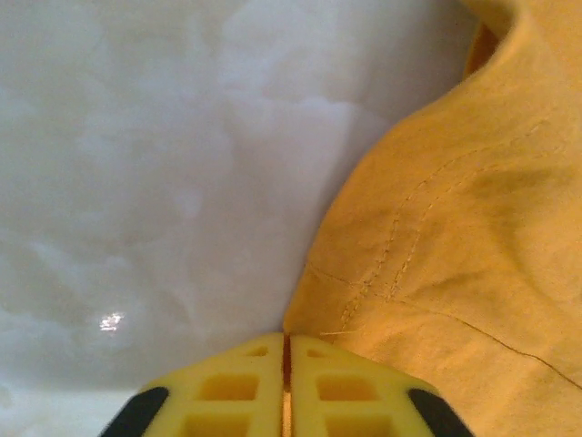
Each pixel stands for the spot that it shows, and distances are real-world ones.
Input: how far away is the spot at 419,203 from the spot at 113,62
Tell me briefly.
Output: Somewhere around 2.8 inches.
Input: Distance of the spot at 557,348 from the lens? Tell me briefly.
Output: Maybe 4.0 inches.
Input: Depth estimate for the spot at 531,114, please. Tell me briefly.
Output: Around 3.0 inches.
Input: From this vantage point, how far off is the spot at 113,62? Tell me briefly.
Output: The camera is 2.8 inches from the spot at 113,62.
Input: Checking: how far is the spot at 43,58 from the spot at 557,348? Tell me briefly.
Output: Around 5.7 inches, point to point.
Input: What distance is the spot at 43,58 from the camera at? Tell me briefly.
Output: It's roughly 2.7 inches from the lens.
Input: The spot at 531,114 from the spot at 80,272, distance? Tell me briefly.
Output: approx 4.2 inches
